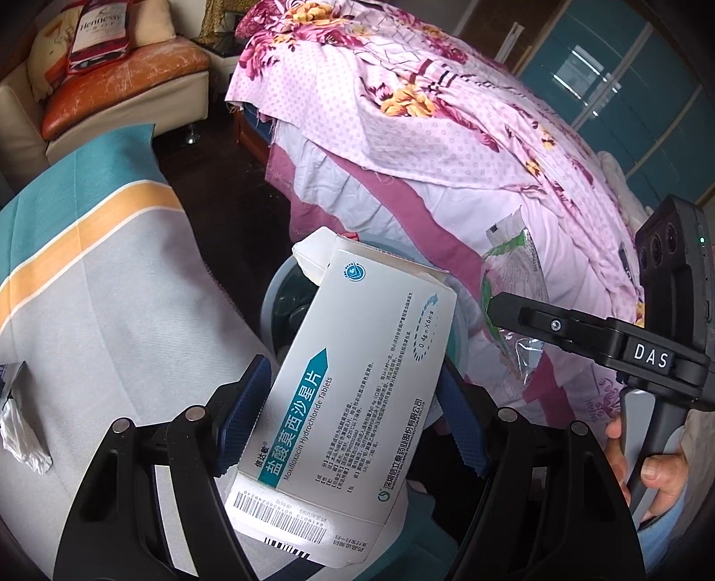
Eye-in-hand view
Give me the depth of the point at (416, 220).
0.367 m, roughly.
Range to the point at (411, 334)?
It's 0.109 m away.
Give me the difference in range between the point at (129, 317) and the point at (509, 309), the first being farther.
The point at (129, 317) is farther by 0.034 m.
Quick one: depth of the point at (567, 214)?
Roughly 0.264 m.
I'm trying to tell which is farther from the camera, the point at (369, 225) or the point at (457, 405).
The point at (369, 225) is the farther one.
